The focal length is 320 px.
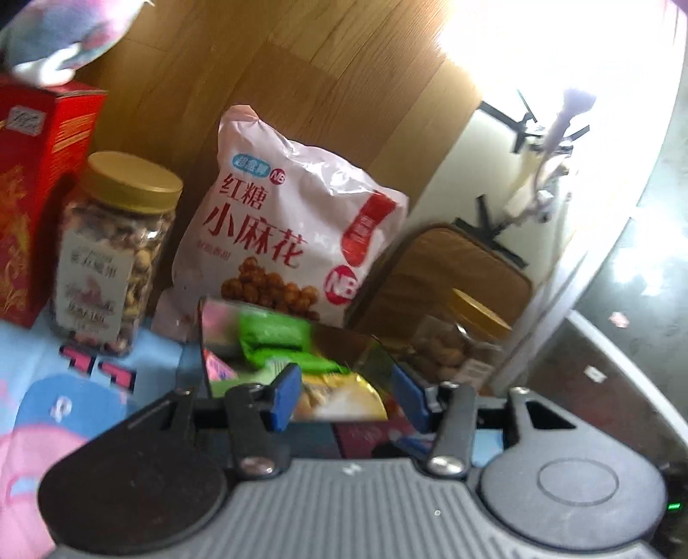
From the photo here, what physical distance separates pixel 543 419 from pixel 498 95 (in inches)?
17.08

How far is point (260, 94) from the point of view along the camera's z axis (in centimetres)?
25.8

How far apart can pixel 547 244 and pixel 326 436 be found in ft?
1.824

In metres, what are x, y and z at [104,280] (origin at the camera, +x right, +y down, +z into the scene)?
(-0.181, -0.011, 0.183)

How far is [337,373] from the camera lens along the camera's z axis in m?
0.275

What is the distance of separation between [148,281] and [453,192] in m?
0.378

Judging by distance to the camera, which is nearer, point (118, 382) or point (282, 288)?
point (118, 382)

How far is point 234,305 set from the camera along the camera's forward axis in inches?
10.13

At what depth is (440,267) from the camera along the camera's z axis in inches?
17.30

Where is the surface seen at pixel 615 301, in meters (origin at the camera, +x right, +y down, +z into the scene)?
(0.518, 0.012, 0.471)

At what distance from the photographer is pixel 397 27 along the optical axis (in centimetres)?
25.0

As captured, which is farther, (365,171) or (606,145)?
(606,145)

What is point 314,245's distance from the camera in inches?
11.88

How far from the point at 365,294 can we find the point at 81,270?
0.346 metres

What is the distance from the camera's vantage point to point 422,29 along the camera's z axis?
0.257 metres

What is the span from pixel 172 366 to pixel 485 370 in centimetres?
34.0

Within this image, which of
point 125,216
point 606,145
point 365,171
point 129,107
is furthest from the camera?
point 606,145

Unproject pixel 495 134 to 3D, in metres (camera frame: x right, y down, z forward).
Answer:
(0.203, -0.227, 0.377)

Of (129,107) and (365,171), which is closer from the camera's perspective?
(129,107)

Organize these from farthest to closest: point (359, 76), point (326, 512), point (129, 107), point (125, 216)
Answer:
point (359, 76) → point (129, 107) → point (125, 216) → point (326, 512)

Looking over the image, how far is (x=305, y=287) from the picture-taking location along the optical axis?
1.005ft

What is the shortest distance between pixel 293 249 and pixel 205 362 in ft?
0.459

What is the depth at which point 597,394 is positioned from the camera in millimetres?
457
